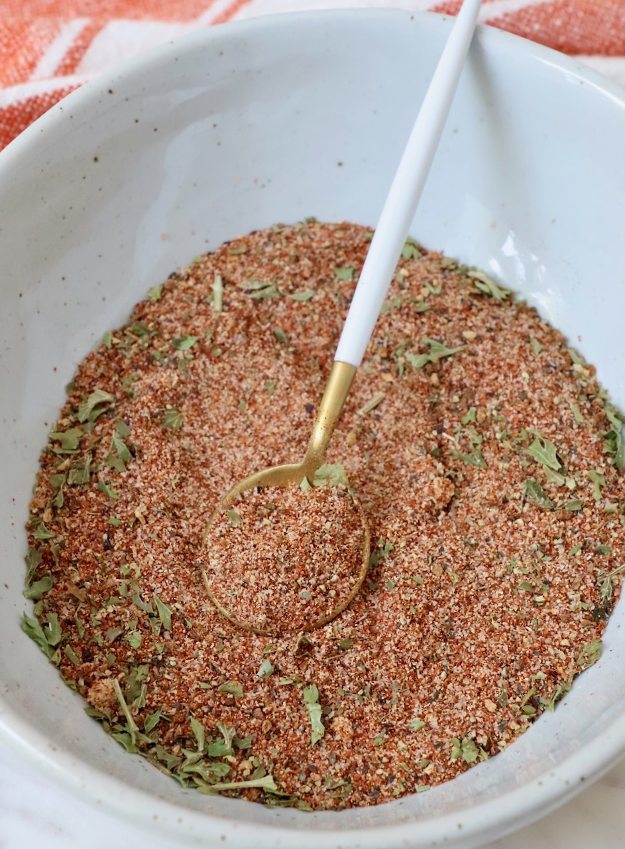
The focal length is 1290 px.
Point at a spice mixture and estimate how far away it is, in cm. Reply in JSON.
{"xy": [427, 488], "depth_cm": 21.4}
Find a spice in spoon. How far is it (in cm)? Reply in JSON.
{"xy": [287, 555], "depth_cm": 20.3}
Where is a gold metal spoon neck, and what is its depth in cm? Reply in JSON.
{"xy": [328, 415], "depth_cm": 21.4}
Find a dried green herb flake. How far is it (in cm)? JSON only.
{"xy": [314, 712], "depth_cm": 19.7}
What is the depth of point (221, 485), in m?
0.22
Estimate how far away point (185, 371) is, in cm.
22.7
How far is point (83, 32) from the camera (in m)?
0.26
